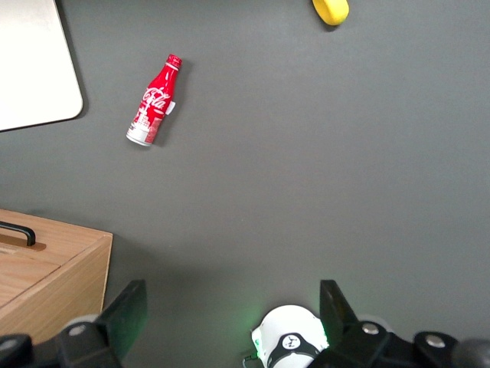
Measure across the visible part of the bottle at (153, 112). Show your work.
Actual span ≈ 18.7 cm
Endpoints: (139, 143), (178, 57)
Span in the image = √((178 − 139)² + (143 − 57)²) = 94 px
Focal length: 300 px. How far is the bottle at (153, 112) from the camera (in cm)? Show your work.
Distance = focal length × actual span / span in the image = 300 × 18.7 / 94 = 59.7 cm
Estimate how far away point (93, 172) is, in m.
0.649
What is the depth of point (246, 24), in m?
0.591
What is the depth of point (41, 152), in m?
0.641
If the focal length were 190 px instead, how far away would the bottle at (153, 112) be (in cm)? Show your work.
Distance = focal length × actual span / span in the image = 190 × 18.7 / 94 = 37.8 cm
